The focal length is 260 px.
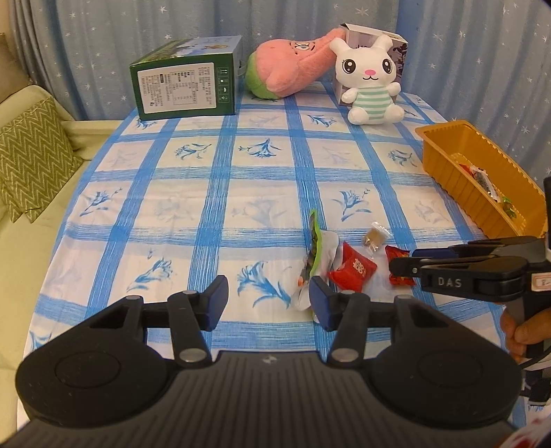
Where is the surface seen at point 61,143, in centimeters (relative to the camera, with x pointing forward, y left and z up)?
(77.0, 89.0, 33.1)

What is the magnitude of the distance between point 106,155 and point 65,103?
977 mm

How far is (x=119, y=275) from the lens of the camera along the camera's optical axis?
245mm

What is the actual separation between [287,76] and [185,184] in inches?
11.52

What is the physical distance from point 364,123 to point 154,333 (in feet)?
1.588

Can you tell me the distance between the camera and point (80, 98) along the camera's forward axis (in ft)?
2.879

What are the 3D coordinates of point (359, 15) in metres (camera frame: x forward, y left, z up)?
(0.493, -0.227, 0.547)

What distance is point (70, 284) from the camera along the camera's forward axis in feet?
0.745

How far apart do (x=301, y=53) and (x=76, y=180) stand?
967mm

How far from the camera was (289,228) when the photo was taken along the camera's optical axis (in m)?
0.302

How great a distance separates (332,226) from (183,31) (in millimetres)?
771

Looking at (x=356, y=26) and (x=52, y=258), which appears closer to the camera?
(x=52, y=258)

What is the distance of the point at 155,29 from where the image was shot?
62.5 cm

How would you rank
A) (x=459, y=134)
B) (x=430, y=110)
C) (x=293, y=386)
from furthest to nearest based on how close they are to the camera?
(x=430, y=110) → (x=459, y=134) → (x=293, y=386)

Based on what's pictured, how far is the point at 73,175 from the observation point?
842 mm

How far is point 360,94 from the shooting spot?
1.424ft

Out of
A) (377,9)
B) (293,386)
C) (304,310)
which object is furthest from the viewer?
(377,9)

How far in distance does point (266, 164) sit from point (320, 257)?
181 millimetres

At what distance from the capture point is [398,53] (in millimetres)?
421

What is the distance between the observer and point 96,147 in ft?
2.909

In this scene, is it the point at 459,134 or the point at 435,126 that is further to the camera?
the point at 459,134

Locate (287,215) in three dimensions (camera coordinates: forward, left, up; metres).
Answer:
(0.314, -0.015, 0.010)

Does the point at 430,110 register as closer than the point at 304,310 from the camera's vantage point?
No
